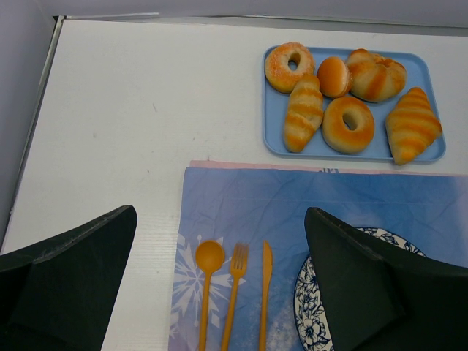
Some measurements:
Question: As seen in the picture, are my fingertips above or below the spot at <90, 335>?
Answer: above

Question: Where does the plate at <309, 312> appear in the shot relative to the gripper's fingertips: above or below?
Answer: below

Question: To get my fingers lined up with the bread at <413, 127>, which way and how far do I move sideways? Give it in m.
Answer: 0.284 metres right

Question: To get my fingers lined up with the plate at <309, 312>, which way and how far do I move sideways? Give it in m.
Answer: 0.110 metres right

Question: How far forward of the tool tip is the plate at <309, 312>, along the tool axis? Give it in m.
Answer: 0.022 metres

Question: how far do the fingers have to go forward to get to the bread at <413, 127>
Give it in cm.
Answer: 25.8 centimetres

